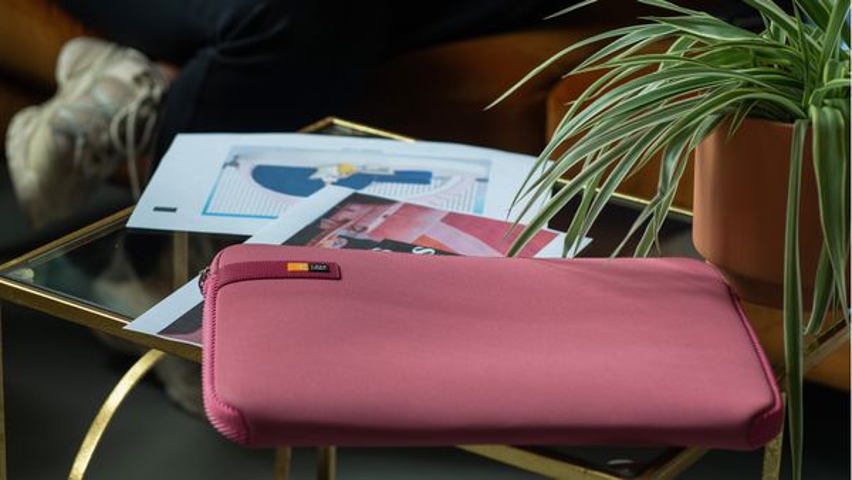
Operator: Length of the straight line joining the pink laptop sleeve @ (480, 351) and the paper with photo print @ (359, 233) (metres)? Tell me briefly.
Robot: Close to 0.31 meters.
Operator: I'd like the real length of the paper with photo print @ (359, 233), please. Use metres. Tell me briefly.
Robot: 0.34 meters, roughly.
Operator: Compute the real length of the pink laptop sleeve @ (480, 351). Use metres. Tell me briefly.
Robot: close to 0.32 meters
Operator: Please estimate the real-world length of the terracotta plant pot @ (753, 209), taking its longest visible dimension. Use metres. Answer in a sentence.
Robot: It's about 0.12 meters long.
